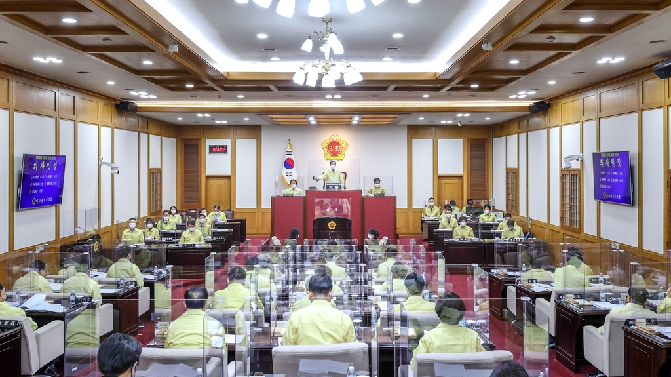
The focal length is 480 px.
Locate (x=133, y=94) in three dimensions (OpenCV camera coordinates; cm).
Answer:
(-427, -199, 1020)

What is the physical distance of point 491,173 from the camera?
50.3 feet

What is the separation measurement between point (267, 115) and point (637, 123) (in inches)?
312

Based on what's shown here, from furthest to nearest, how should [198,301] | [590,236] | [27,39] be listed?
1. [590,236]
2. [27,39]
3. [198,301]

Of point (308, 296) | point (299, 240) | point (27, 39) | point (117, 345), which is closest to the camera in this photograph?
point (117, 345)

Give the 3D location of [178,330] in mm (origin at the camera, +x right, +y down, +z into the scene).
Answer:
(-1100, 996, 3385)

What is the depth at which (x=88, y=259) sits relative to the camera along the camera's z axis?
679cm

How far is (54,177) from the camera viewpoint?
27.7 feet

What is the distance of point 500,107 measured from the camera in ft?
38.1

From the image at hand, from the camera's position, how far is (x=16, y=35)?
19.1ft

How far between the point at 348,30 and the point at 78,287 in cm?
462

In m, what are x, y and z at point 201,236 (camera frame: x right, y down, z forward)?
(-2.65, 0.95, 9.56)

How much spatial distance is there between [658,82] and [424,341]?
256 inches

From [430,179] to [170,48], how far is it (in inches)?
415

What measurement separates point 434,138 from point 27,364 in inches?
504

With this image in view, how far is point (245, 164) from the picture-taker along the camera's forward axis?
600 inches

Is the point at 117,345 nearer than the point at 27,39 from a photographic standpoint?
Yes

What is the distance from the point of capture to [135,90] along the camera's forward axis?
9797 millimetres

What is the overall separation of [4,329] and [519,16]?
5798mm

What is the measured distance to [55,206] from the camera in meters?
8.68

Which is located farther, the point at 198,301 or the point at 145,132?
the point at 145,132

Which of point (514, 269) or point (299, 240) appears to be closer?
point (514, 269)

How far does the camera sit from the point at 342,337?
323 cm
